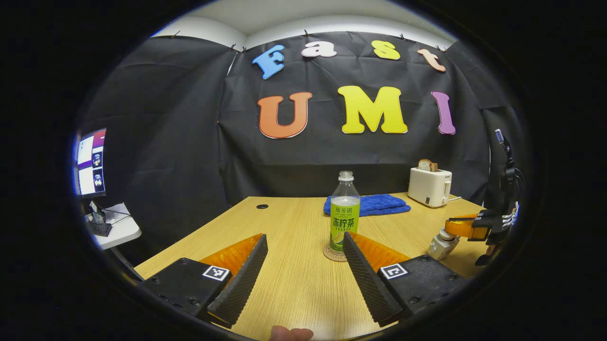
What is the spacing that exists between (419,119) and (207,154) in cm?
113.3

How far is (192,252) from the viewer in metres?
0.238

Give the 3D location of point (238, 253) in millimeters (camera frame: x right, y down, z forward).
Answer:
(-53, 74, 100)

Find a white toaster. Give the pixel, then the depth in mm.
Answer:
(429, 186), 423 mm

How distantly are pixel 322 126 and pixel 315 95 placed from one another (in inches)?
7.87

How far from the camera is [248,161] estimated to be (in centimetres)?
75.0

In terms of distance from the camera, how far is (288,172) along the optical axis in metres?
0.713

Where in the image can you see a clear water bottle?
(344, 213)

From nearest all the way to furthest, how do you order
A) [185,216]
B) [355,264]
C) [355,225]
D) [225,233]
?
[355,264], [355,225], [225,233], [185,216]

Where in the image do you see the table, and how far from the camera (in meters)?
(294, 284), 0.188 meters

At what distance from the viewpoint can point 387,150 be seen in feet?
2.020

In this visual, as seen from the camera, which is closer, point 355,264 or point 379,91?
point 355,264

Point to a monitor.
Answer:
(90,161)

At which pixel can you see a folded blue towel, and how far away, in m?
(374,204), 0.488 m

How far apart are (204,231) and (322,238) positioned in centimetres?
33.7

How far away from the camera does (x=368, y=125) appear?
0.625 meters

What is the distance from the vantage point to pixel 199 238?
0.991 feet

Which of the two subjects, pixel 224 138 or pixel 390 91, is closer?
pixel 390 91

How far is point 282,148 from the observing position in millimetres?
717

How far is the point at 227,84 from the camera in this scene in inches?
28.88

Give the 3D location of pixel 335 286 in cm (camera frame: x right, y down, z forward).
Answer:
(5.3, 20.8, 17.6)

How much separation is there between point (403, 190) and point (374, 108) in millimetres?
483

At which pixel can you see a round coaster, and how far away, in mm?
[334, 255], 261 mm
